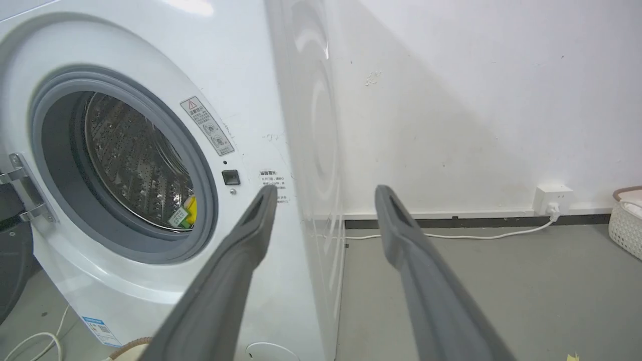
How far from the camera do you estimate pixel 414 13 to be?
645mm

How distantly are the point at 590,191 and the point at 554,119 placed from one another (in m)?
0.306

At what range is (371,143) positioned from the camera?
813 mm

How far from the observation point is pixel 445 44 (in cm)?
66.3

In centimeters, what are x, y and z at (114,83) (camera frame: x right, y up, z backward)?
(-26.7, 12.3, -31.2)

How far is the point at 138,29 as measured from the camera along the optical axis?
26.1cm

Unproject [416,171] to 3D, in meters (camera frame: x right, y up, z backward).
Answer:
(0.328, 0.021, -0.825)

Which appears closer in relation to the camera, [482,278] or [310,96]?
[310,96]

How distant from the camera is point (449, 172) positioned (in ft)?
2.653

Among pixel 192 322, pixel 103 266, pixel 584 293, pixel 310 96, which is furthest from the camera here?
pixel 584 293

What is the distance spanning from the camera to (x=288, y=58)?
0.291 m

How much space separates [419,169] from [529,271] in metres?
0.425

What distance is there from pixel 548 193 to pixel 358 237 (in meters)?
0.639

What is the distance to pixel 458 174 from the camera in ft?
2.645

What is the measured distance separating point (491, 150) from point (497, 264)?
1.149 feet

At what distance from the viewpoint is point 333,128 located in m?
0.682

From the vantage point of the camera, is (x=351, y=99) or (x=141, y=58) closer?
(x=141, y=58)

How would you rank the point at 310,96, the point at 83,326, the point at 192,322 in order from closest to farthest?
the point at 192,322
the point at 310,96
the point at 83,326

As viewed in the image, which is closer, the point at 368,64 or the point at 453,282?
the point at 453,282

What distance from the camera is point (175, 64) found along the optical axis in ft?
0.889

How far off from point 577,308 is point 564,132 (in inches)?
19.34

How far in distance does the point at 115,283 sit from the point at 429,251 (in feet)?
2.096

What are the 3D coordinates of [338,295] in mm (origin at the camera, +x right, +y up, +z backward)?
(50, -301, -624)
